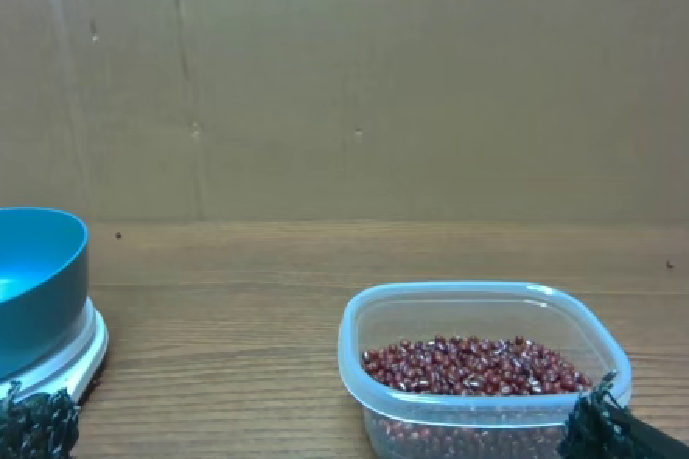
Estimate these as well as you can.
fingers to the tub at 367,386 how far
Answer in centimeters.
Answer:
About 17.4 centimeters
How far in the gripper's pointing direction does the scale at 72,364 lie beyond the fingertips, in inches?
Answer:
About 8.3 inches
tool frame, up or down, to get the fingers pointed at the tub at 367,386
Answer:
Down
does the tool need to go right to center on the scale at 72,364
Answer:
No
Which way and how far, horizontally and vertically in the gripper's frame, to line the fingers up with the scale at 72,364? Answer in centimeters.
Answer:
Left by 17.9 centimeters; down by 15.9 centimeters
